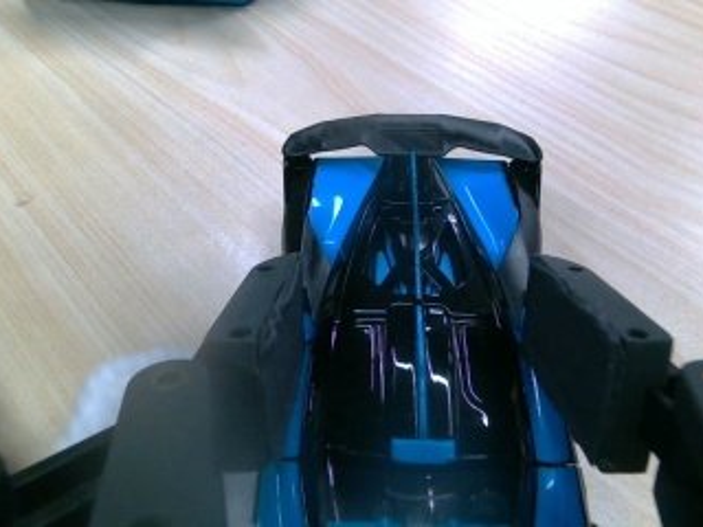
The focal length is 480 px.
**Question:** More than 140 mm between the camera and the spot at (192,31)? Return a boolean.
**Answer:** true

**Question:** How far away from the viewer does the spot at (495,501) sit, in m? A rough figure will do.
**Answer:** about 0.09 m

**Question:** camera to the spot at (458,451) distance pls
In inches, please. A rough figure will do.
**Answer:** about 3 in

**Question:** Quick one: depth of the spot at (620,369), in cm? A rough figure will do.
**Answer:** about 6 cm

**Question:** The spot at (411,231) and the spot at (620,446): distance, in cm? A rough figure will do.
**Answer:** about 6 cm

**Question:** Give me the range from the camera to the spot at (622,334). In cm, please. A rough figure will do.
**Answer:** about 6 cm

